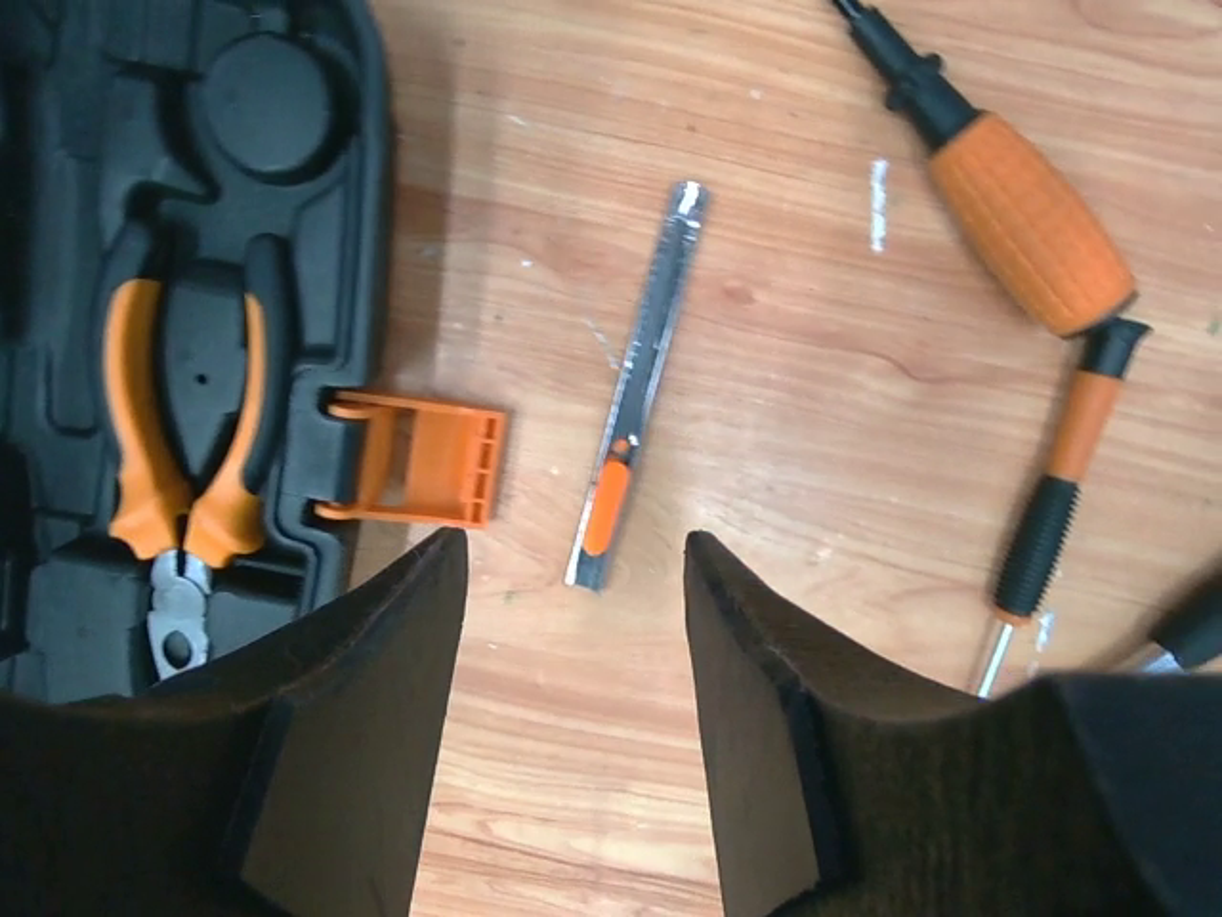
> To push the orange handle located at (x=1024, y=218) away from the pliers located at (x=222, y=530), should I put my hand on the left or right side of the orange handle located at (x=1024, y=218), as seen from the camera?
(1) right
(2) left
2
> In image pixels, stepping by dx = x of the pliers located at (x=222, y=530) minus x of the orange handle located at (x=1024, y=218) moves you which way, right or left?
(1) right
(2) left
2
